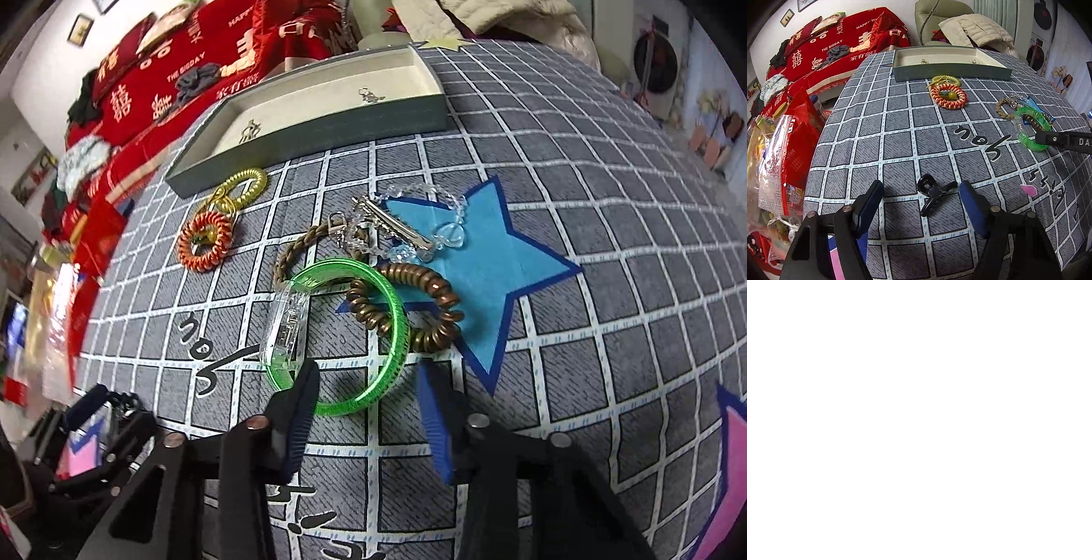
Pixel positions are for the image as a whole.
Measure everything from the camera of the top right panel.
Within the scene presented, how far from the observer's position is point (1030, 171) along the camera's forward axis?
0.401 feet

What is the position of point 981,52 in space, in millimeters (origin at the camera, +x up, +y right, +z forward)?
(328, 208, 339)

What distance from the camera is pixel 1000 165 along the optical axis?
13.2 centimetres

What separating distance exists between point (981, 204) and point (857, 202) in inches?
3.33

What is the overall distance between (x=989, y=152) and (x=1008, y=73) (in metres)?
0.255

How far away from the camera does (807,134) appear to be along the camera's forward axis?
0.757 feet

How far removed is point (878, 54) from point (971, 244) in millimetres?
630

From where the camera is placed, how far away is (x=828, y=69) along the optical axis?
0.822 m

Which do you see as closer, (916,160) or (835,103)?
(916,160)

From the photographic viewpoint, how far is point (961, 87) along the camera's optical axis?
0.228 meters

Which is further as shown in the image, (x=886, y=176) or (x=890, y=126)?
(x=890, y=126)

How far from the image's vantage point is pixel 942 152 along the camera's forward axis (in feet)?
0.483

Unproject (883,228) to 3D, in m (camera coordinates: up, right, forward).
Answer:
(-0.074, -0.034, 0.101)

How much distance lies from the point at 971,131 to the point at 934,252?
0.145 metres

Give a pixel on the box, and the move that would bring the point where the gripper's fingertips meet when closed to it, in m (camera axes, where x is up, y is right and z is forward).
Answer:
[952,70], offset (0.195, 0.065, 0.110)

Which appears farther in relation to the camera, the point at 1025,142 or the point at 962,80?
the point at 962,80

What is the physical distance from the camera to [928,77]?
0.819ft

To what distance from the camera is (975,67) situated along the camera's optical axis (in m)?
0.235
